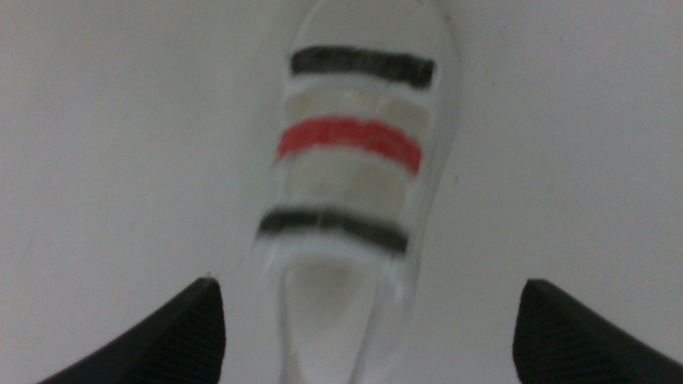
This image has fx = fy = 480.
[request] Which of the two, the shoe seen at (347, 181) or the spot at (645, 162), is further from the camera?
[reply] the spot at (645, 162)
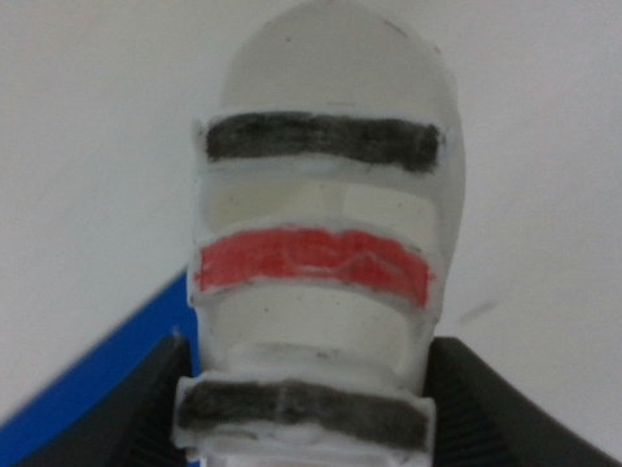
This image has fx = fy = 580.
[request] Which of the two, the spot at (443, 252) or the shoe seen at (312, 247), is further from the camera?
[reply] the spot at (443, 252)
